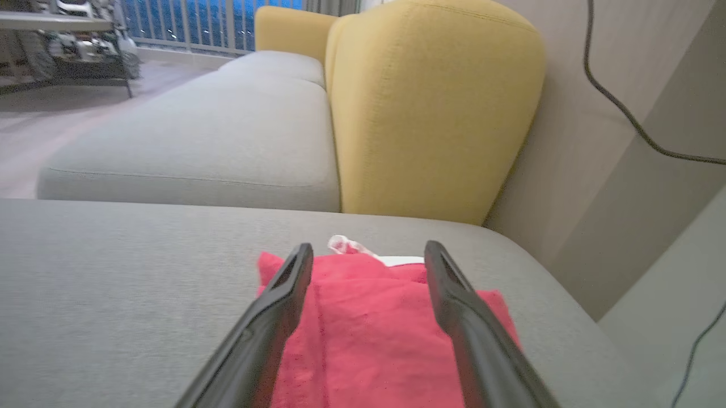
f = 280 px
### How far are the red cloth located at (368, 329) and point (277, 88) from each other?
42.5 in.

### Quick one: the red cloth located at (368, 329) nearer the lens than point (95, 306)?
Yes.

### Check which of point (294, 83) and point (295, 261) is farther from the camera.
Point (294, 83).

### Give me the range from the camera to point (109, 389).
6.9 in.

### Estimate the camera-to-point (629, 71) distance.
13.6 in.

